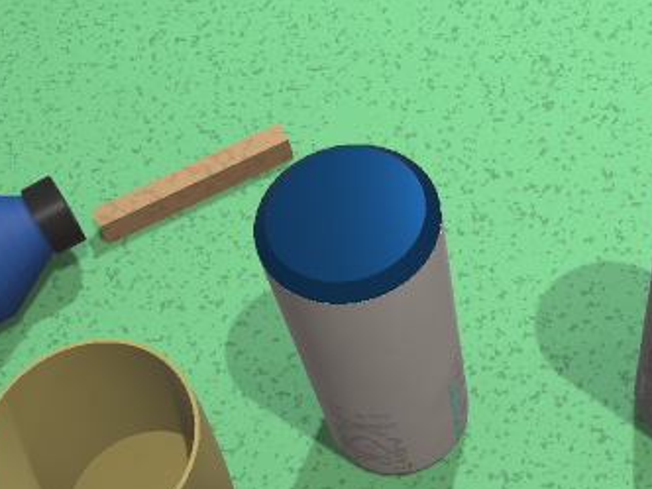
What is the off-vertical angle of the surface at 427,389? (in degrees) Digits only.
0
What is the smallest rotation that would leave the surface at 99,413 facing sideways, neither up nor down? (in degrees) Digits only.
5
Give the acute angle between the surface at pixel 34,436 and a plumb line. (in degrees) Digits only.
4
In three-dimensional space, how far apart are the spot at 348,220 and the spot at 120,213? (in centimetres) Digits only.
19.4
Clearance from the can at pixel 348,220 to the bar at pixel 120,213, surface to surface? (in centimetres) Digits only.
10.5
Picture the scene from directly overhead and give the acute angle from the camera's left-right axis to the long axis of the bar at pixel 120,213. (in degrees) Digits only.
24
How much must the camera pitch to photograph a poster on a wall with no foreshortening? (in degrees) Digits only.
56
